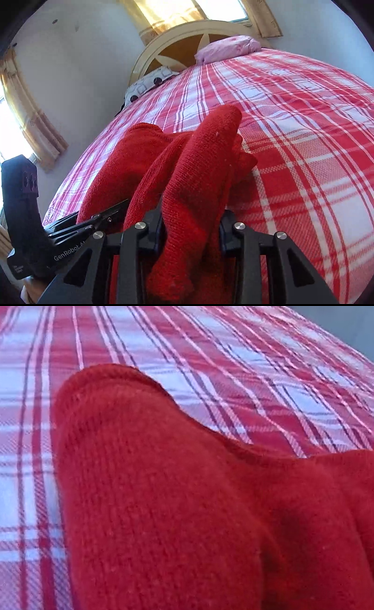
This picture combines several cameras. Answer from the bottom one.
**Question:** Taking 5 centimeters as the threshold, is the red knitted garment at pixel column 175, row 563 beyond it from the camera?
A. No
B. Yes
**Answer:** B

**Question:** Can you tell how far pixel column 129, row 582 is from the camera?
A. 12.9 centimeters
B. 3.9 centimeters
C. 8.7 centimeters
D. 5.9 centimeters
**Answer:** C

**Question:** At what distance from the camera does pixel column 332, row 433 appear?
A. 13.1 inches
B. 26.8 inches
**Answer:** A

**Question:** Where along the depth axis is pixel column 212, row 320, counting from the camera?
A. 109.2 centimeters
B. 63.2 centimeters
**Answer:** B

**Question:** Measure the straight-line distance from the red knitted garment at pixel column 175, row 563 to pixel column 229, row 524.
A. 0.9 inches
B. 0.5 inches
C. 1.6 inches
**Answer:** A

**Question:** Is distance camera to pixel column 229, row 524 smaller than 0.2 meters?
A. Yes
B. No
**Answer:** A

